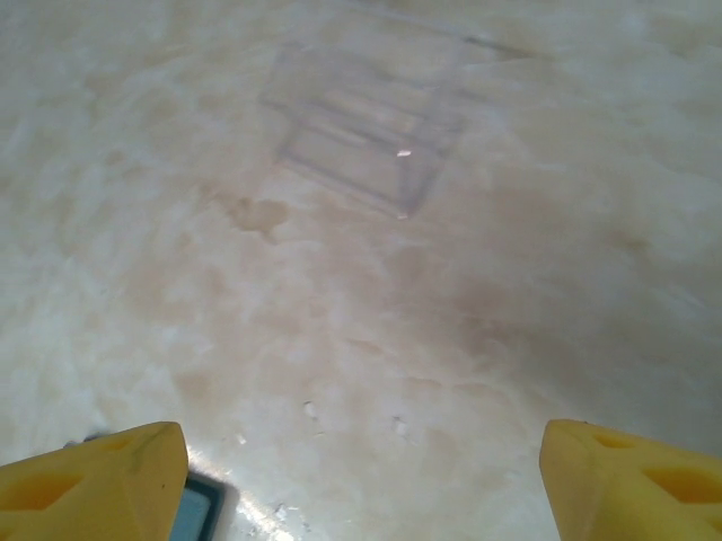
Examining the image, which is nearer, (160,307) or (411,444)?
(411,444)

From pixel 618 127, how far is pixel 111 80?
392 mm

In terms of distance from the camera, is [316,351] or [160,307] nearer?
[316,351]

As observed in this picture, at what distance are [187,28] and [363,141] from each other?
0.208 meters

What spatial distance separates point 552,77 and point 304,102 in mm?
163

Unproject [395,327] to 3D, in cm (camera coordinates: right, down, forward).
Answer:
(1.9, 2.9, 24.7)

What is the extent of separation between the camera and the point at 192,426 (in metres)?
0.262

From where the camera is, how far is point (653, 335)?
21.2 centimetres

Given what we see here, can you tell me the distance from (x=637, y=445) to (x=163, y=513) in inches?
3.47

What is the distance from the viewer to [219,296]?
284 mm

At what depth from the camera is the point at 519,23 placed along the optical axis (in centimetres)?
28.4

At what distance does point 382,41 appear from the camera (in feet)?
1.017

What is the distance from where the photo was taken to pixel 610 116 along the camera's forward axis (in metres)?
0.249

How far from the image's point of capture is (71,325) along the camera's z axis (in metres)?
0.310

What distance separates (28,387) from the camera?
0.304 m

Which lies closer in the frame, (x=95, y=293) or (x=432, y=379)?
(x=432, y=379)

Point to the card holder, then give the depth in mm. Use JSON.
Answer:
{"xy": [367, 122], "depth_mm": 293}

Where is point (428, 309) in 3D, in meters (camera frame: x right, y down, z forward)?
(0.037, 0.019, 0.245)
